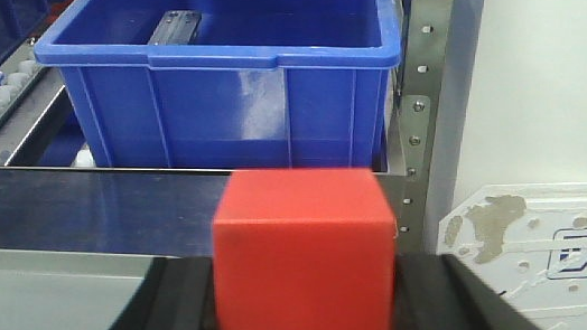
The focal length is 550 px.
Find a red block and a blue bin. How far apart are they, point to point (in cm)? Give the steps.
Red block: at (304, 237), depth ≈ 9.5 cm
Blue bin: at (278, 83), depth ≈ 54.3 cm
Gap in the image plane ≈ 8.0 cm
Depth gap = 54.3 − 9.5 = 44.8 cm
Straight-line distance = √(gap in the image plane² + depth gap²) = √(8.0² + 44.8²) = 45.5 cm
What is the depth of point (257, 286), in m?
0.099
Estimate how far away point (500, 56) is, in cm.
76.2
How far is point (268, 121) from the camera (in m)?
0.576
